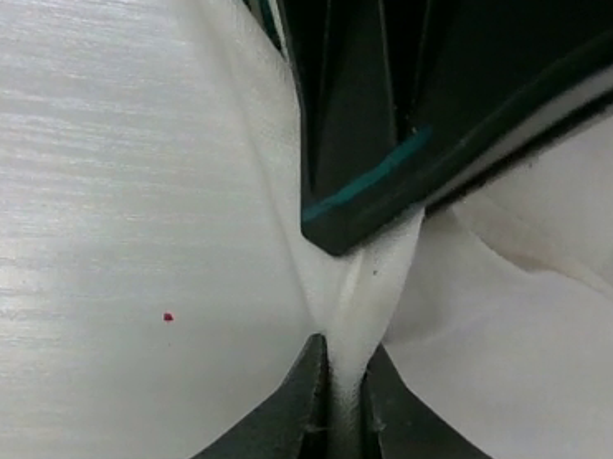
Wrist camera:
Given 8 in, is pixel (346, 255) nearer the camera than that? Answer yes or no.
Yes
Which one is more in the foreground, pixel (407, 212) or pixel (142, 160)?
Pixel (407, 212)
Give the depth of pixel (179, 184) relative to the camera.
5.6 in
Say which is more distant from the camera: pixel (450, 400) or pixel (587, 96).
Pixel (450, 400)
Find the distance between pixel (428, 276) and the camera.
6.2 in
how far is pixel (407, 212) from pixel (179, 184) in real life
2.1 in
